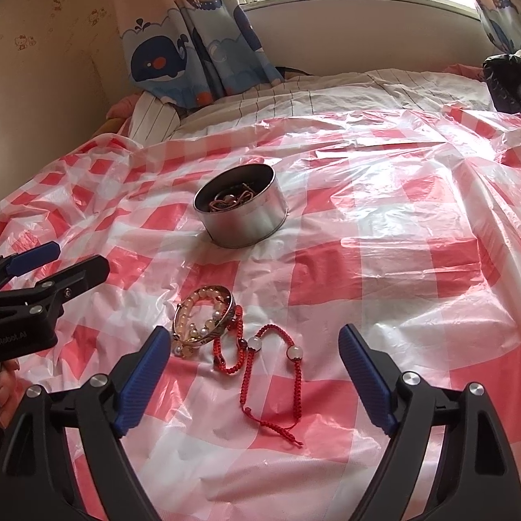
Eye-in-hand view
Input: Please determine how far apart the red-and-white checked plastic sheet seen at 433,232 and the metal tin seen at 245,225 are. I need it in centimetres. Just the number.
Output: 17.7
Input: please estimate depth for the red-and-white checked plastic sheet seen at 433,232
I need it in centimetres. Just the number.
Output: 17.0
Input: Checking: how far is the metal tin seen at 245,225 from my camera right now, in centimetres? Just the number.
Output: 24.8
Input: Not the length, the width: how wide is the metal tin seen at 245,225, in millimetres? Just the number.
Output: 88
